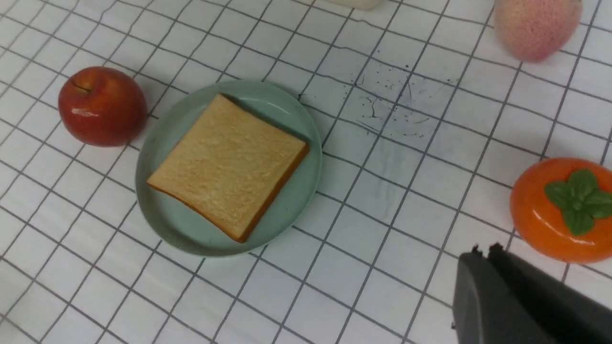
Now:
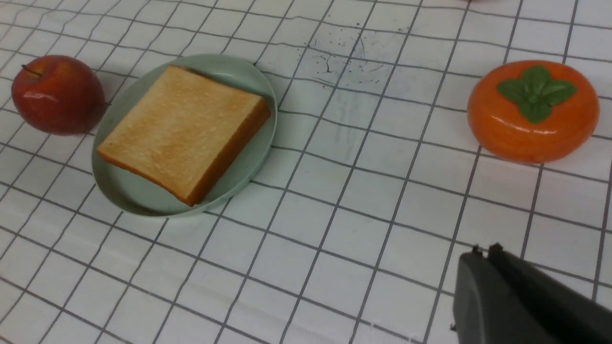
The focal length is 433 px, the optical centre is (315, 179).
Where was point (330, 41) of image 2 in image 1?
[377, 81]
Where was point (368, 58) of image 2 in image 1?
[414, 108]
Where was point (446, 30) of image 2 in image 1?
[496, 90]
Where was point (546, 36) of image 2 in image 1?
[595, 115]
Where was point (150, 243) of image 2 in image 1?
[191, 275]
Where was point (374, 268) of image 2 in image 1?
[403, 338]
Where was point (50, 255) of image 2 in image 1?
[93, 271]
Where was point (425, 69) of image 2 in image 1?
[471, 131]
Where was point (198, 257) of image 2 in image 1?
[236, 297]
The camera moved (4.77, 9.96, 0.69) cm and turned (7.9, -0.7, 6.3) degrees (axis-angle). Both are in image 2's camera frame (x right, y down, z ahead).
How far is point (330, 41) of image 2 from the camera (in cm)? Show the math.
In image 1: (377, 81)
Lens distortion: small
With the camera's turn undone = (377, 81) rotated by (-7.9, 0.7, -6.3) degrees = (373, 136)
Shift in y = 136 - 41 = 95 px
Pixels from centre = 136 - 179 = -43 px
Depth = (focal length · move down - pixels from centre · move ahead) / shift = (433 · 9.96 - (-43) · 0.69) / 95 = (4312.68 - (-29.67)) / 95 = 4342.35 / 95 = 45.7 cm
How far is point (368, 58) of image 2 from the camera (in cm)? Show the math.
In image 1: (414, 108)
Lens distortion: small
With the camera's turn undone = (414, 108) rotated by (-7.9, 0.7, -6.3) degrees = (413, 158)
Shift in y = 158 - 58 = 100 px
Pixels from centre = 158 - 179 = -21 px
Depth = (focal length · move down - pixels from centre · move ahead) / shift = (433 · 9.96 - (-21) · 0.69) / 100 = (4312.68 - (-14.49)) / 100 = 4327.17 / 100 = 43.3 cm
